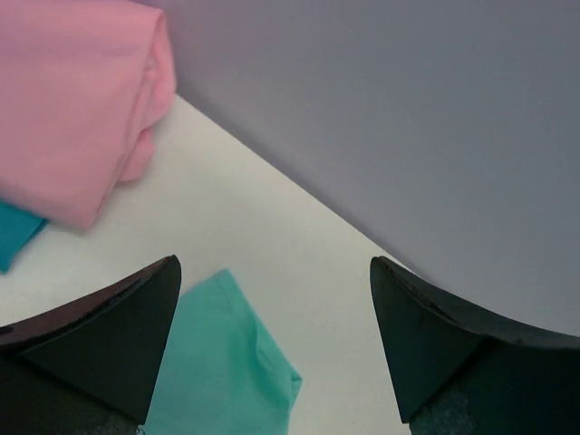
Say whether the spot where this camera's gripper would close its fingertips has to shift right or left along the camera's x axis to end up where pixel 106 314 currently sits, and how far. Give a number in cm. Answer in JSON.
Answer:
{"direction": "left", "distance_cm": 4.1}

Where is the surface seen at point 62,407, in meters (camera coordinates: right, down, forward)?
(-0.046, 0.038, 0.072)

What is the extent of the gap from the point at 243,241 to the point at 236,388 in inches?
5.32

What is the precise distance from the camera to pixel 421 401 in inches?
3.67

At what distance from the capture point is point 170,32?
1.035 ft

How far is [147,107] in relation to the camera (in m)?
0.29

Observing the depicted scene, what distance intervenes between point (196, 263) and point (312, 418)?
0.620ft

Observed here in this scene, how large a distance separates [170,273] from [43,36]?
228 millimetres

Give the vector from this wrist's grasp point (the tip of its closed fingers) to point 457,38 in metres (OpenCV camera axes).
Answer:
(0.116, -0.137, 0.081)

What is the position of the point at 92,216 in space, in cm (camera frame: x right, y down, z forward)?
(-14.6, -0.4, 26.4)

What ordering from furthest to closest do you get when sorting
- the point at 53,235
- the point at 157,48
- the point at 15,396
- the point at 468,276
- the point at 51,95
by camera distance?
the point at 468,276
the point at 157,48
the point at 53,235
the point at 51,95
the point at 15,396

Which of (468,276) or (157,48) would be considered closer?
(157,48)

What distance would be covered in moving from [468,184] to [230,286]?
24.2cm

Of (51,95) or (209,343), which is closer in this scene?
(51,95)

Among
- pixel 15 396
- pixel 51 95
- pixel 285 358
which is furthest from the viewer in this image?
pixel 285 358

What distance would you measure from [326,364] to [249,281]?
0.12 meters

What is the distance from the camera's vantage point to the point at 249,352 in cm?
32.8

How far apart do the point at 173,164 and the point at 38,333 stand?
0.939 feet

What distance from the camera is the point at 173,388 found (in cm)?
28.5

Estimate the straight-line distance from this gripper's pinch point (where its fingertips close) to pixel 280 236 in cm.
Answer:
23.6

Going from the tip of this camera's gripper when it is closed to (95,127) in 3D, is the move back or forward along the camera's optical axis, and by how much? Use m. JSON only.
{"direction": "forward", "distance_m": 0.103}

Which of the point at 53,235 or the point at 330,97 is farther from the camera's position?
the point at 330,97

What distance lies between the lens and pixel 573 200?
0.30m

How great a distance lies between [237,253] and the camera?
35.2 centimetres

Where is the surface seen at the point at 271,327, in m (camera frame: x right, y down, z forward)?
(-0.016, 0.104, 0.350)

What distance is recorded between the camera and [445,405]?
80mm

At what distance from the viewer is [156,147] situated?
33.6 cm
